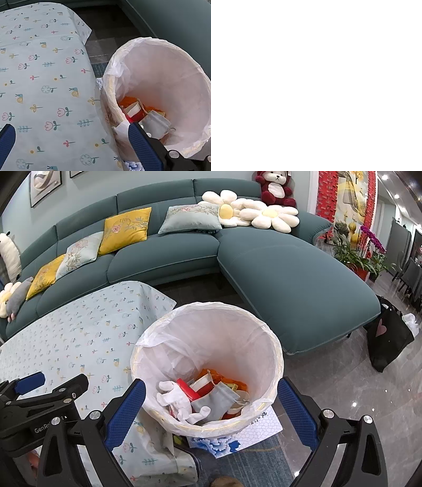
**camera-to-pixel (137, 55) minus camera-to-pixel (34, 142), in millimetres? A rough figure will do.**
roughly 140 mm

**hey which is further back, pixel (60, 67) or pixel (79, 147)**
pixel (60, 67)

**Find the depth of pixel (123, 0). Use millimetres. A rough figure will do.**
roughly 786 mm

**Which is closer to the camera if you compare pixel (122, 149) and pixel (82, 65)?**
pixel (122, 149)

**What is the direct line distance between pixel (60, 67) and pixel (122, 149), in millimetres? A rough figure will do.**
roughly 185 mm

